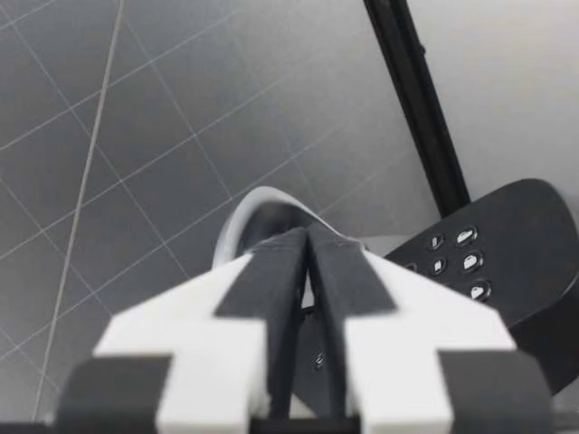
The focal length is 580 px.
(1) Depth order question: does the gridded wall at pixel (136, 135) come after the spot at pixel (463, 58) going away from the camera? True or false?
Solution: False
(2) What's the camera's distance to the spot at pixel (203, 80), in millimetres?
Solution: 331
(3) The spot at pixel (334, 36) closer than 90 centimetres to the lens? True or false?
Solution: True
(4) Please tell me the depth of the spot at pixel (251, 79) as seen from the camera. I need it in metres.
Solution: 0.344
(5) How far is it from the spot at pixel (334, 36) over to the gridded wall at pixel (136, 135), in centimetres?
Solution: 13.7
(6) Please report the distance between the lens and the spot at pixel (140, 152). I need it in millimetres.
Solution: 325
